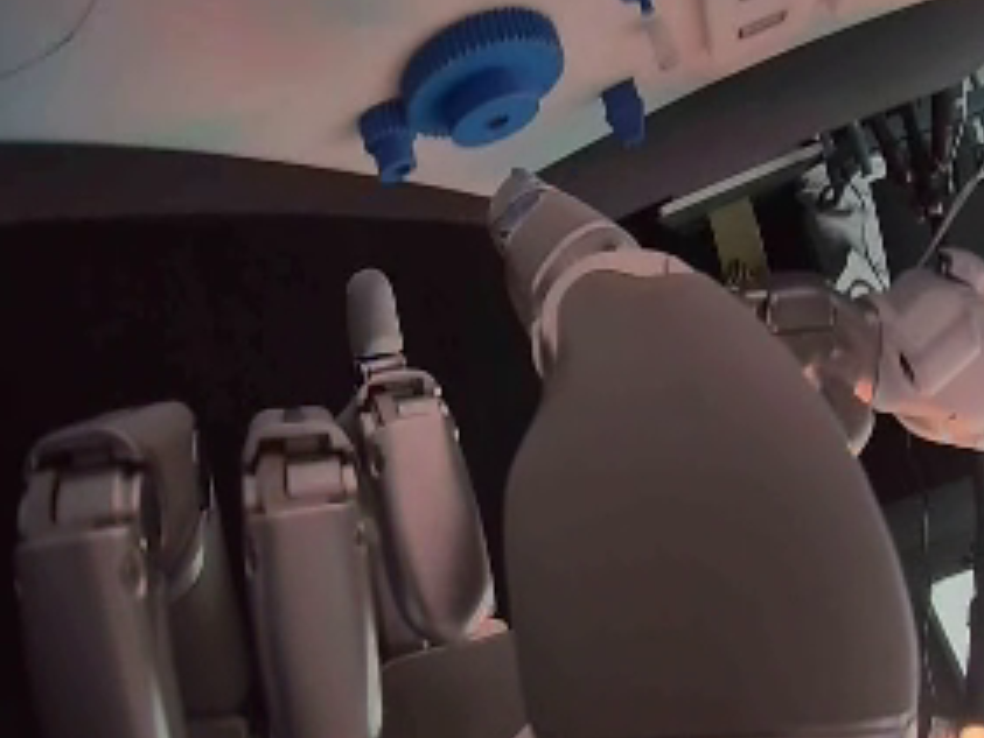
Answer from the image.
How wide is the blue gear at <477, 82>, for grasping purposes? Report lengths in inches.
approximately 2.2 inches

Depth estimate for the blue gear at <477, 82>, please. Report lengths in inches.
approximately 5.9 inches

